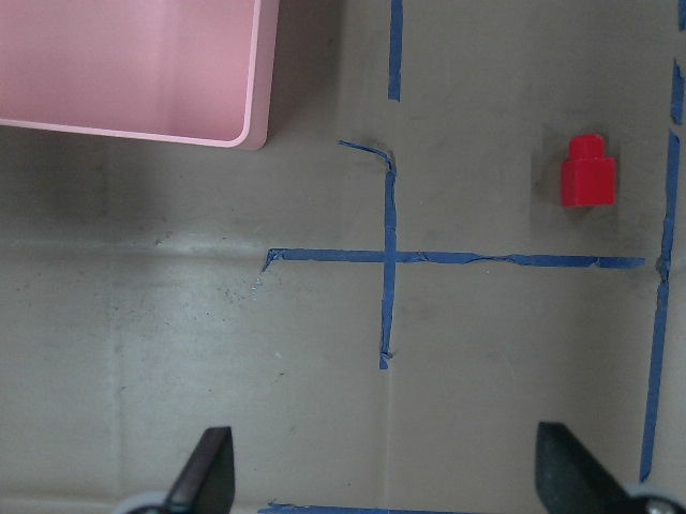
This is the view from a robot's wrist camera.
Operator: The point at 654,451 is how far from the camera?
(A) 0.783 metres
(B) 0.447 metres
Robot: B
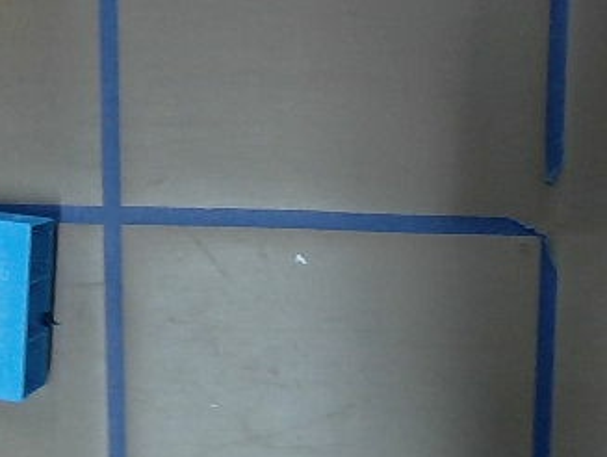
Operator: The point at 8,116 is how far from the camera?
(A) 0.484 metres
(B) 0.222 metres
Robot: A
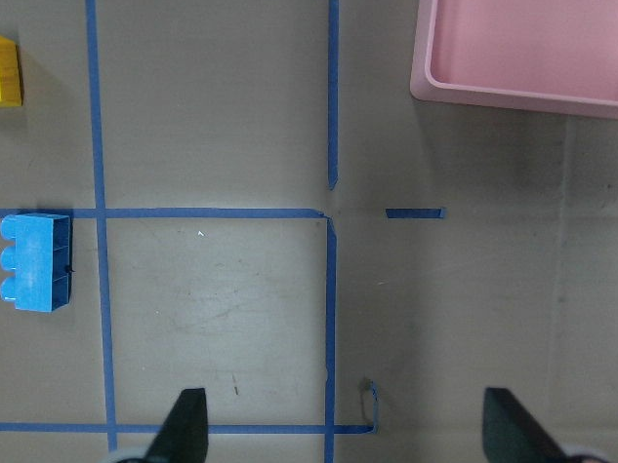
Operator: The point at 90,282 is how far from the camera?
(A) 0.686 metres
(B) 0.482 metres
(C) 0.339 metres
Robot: B
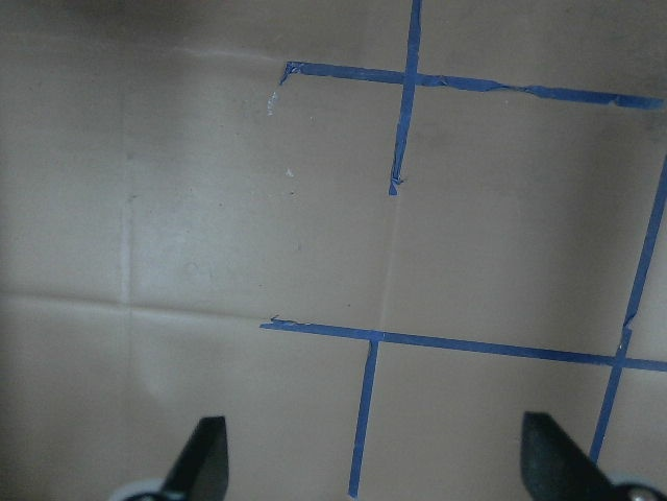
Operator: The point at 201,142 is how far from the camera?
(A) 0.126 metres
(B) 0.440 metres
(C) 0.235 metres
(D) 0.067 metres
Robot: B
